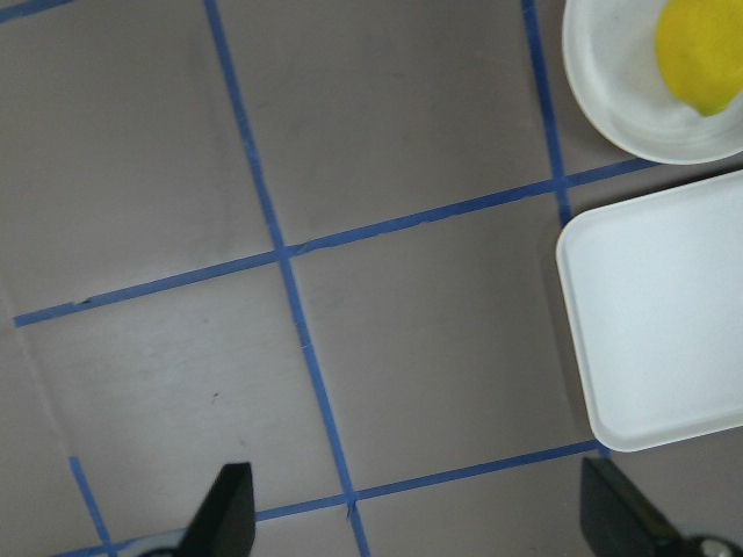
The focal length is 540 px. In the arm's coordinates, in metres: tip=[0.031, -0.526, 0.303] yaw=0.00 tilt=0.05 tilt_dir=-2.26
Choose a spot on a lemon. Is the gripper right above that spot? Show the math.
Lemon: at (700, 31)
Going straight down, the gripper lands at: (399, 292)
Gap right in the picture ~ 0.203 m
Gap up in the picture ~ 0.187 m
Picture right, in the arm's axes = (cos(yaw), sin(yaw)) = (cos(0.00), sin(0.00)) = (1.000, 0.000)
Picture up, in the arm's axes = (-sin(yaw), cos(yaw)) = (0.000, 1.000)
Move = gap right * picture right + gap up * picture up = 0.203 * (1.000, 0.000) + 0.187 * (0.000, 1.000) = (0.203, 0.187) m
New position = tip + move = (0.031, -0.526) + (0.203, 0.187) = (0.234, -0.339) m
Distance to move = sqrt(0.203**2 + 0.187**2) = 0.276 m
Lined up (within 0.02 m)? 0.276 >= 0.02, so no
